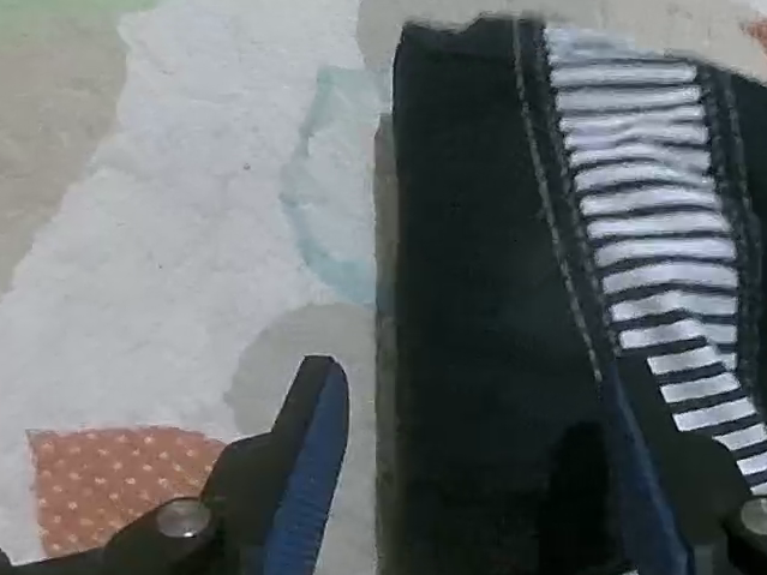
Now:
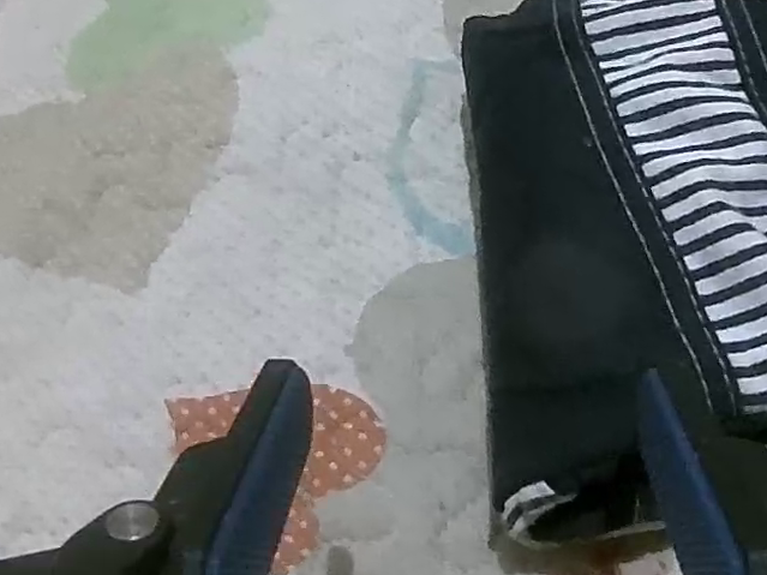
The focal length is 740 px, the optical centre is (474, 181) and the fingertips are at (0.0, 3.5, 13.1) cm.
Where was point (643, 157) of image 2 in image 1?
[597, 240]
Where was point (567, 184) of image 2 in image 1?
[507, 252]
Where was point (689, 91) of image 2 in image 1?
[656, 172]
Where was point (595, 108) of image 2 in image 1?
[551, 173]
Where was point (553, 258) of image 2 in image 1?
[481, 332]
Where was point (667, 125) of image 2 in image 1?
[628, 205]
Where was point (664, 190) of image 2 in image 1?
[617, 283]
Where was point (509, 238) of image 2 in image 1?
[431, 299]
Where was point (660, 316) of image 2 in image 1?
[592, 415]
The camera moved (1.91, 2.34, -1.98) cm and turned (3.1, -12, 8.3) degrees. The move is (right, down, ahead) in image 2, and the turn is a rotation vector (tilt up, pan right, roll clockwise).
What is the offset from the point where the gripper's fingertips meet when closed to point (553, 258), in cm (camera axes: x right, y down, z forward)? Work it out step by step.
Match in image 1: (481, 332)
Lens distortion: small
Without the rotation = (481, 332) rotated by (-3.1, 12, -8.3) degrees = (665, 365)
Disparity in x = 665 − 553 = 112 px
Pixels from centre = 665 − 474 = 191 px
Depth = (focal length × move right − pixels from centre × move ahead) ÷ disparity = (740 × 1.91 − 191 × (-1.98)) ÷ 112 = (1413.4 − (-378.18)) ÷ 112 = 1791.58 ÷ 112 = 16.0 cm
Right of the camera = (x − centre x) × depth ÷ focal length = (553 − 474) × 16.0 ÷ 740 = 1.7 cm
Down from the camera = (y − centre y) × depth ÷ focal length = (258 − 181) × 16.0 ÷ 740 = 1.7 cm
Offset = (right, down, depth) − fingertips = (1.7, 1.7, 16.0) − (0.0, 3.5, 13.1) = (1.7, -1.8, 2.9) cm
Between the fingers? no
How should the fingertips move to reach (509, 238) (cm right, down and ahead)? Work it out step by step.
Match in image 1: (431, 299)
Lens distortion: small
Without the rotation = (431, 299) rotated by (-3.1, 12, -8.3) degrees = (608, 336)
Disparity in x = 608 − 509 = 99 px
Pixels from centre = 608 − 474 = 134 px
Depth = (focal length × move right − pixels from centre × move ahead) ÷ disparity = (740 × 1.91 − 134 × (-1.98)) ÷ 99 = (1413.4 − (-265.32)) ÷ 99 = 1678.72 ÷ 99 = 17.0 cm
Right of the camera = (x − centre x) × depth ÷ focal length = (509 − 474) × 17.0 ÷ 740 = 0.8 cm
Down from the camera = (y − centre y) × depth ÷ focal length = (238 − 181) × 17.0 ÷ 740 = 1.3 cm
Offset = (right, down, depth) − fingertips = (0.8, 1.3, 17.0) − (0.0, 3.5, 13.1) = (0.8, -2.2, 3.9) cm
Between the fingers? no
